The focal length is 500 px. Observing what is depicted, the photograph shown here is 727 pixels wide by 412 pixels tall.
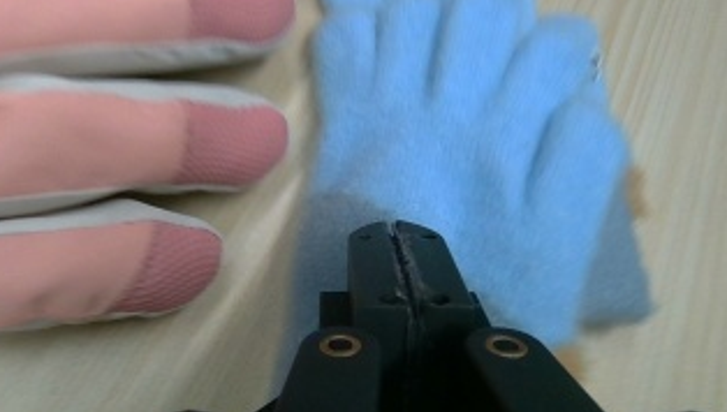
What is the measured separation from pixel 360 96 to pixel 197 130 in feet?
0.164

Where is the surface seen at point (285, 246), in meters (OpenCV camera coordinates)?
(-0.020, 0.011, 0.129)

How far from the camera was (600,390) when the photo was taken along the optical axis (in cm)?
13.5

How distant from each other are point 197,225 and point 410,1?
9.9 centimetres

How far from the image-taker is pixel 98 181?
9.9cm

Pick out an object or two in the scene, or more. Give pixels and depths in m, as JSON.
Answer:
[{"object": "blue glove", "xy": [471, 149], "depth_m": 0.141}]

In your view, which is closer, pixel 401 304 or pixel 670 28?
pixel 401 304

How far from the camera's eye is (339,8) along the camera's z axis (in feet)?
0.514

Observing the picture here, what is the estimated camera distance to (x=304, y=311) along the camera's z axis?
121 millimetres

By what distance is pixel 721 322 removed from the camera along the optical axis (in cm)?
15.2

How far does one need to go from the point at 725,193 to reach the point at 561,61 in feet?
0.237

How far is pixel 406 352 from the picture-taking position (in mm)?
80

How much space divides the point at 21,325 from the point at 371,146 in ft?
0.288

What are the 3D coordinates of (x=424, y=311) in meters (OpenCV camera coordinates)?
(0.010, 0.017, 0.080)

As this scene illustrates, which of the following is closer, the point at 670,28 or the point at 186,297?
the point at 186,297

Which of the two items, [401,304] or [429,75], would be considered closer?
[401,304]

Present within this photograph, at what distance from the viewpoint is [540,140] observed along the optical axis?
14.9 centimetres

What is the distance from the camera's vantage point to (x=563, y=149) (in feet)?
0.471
